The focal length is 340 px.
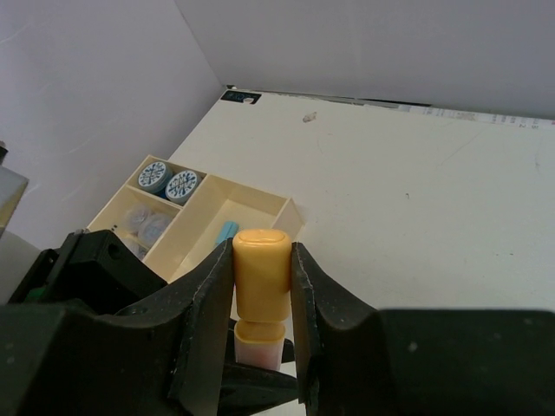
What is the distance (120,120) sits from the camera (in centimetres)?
68.3

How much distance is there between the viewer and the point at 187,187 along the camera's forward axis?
1.841 feet

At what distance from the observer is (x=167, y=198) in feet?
1.867

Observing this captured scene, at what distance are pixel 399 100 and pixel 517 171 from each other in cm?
25.2

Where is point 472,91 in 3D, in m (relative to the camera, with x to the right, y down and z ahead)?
(0.317, -0.199, 0.548)

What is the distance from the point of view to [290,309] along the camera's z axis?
146 millimetres

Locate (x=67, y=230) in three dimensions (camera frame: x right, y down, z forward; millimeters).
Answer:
(-414, 35, 661)

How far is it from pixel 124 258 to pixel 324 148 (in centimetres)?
50.3

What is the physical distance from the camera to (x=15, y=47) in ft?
1.705

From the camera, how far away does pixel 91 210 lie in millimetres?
689

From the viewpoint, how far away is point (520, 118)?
1.709 feet

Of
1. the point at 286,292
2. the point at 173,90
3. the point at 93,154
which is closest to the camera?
the point at 286,292

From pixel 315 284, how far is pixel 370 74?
0.615 metres

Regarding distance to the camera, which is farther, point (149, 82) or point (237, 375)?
point (149, 82)

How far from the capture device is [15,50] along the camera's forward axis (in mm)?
521

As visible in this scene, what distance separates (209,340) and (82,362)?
2.07 inches

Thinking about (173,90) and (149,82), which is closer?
(149,82)

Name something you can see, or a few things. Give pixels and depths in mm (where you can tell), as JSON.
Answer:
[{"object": "short blue stick", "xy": [227, 231]}, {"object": "shallow pale beige wooden tray", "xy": [251, 206], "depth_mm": 580}]
